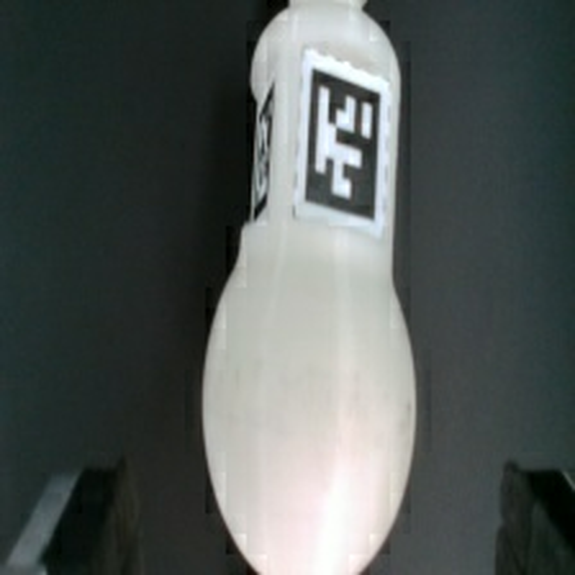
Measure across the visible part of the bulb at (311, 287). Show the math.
Actual size ≈ 4.5 cm
Endpoints: (224, 287), (394, 287)
Size in pixels = 394 − 224 = 170 px
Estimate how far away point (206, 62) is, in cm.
14.5
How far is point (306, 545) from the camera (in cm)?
9.7
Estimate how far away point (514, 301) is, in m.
0.153
